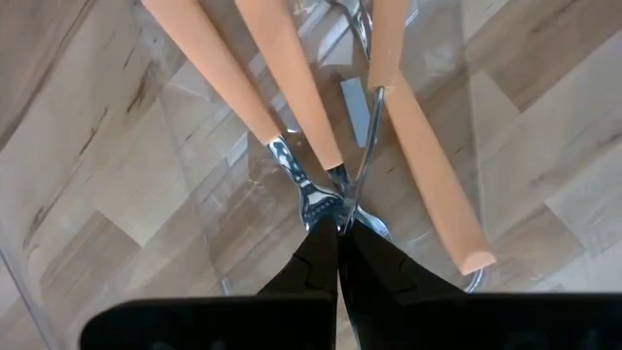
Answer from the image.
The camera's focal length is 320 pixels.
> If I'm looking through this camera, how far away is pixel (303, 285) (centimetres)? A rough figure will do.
Around 6 centimetres.
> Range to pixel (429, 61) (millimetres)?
Maybe 147 millimetres.
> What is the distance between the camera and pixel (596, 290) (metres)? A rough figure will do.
Somewhere near 0.17 metres.
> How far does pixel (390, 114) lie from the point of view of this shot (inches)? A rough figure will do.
About 6 inches.
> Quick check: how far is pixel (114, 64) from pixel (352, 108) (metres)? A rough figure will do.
Around 0.12 metres.
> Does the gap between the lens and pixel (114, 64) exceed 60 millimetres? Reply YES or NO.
YES
